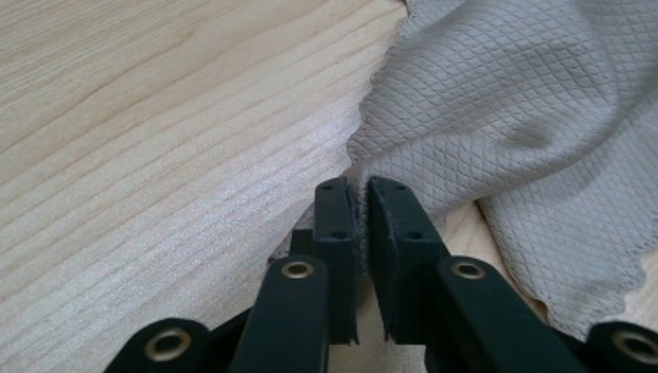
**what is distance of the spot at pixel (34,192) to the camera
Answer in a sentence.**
The camera's distance to the spot at pixel (34,192) comes out to 11.5 centimetres.

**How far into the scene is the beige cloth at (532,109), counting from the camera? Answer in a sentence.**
Seen from the camera, the beige cloth at (532,109) lies at a depth of 10.3 centimetres.

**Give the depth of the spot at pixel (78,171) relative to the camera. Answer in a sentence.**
The camera is separated from the spot at pixel (78,171) by 11.9 centimetres.

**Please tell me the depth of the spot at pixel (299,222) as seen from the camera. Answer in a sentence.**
From the viewpoint of this photo, the spot at pixel (299,222) is 10.3 centimetres away.

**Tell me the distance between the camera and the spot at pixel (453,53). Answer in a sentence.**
The camera sees the spot at pixel (453,53) at a depth of 10.4 centimetres.

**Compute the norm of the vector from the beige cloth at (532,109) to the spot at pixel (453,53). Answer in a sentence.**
The distance from the beige cloth at (532,109) to the spot at pixel (453,53) is 2.6 centimetres.

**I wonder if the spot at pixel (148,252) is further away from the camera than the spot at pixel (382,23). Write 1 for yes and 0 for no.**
0

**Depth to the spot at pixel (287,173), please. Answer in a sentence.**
The spot at pixel (287,173) lies at roughly 12.2 centimetres from the camera.

